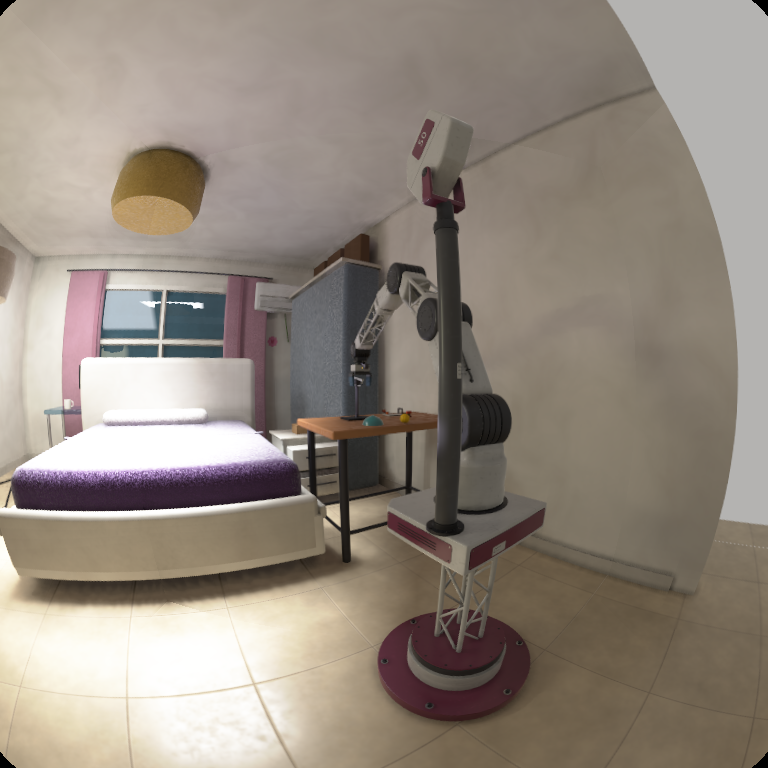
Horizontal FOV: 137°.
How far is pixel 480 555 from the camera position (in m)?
0.610

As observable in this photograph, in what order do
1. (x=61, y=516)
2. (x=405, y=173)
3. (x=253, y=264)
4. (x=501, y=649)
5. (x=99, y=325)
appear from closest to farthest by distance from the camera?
(x=501, y=649)
(x=61, y=516)
(x=405, y=173)
(x=99, y=325)
(x=253, y=264)

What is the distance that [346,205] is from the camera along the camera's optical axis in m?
2.699

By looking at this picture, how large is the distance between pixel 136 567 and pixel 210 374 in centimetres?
218.6

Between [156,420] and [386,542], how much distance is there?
7.173 feet

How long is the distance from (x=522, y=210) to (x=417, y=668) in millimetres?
2359

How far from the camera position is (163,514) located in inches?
44.26

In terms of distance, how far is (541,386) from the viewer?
1.675m

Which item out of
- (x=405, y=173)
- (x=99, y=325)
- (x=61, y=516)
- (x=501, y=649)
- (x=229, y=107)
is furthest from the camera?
(x=99, y=325)

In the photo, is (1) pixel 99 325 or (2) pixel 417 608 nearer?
(2) pixel 417 608

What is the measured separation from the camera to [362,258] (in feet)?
9.780

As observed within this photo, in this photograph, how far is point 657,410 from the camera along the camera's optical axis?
111.0cm

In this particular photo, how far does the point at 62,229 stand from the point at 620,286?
16.003ft

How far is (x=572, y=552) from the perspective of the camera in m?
1.410

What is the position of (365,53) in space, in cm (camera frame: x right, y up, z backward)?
(-9.3, 165.8, -99.3)

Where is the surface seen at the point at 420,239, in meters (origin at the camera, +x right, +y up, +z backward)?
(0.311, 1.231, -2.532)

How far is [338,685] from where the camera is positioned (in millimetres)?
741

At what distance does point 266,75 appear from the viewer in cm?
106.9

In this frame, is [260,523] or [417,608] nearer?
[417,608]

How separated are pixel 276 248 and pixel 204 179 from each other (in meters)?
1.677

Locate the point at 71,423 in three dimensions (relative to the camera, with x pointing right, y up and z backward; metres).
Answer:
(-3.838, -0.485, -2.583)

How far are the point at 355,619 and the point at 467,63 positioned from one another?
2.736 m

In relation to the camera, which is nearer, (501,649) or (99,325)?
(501,649)
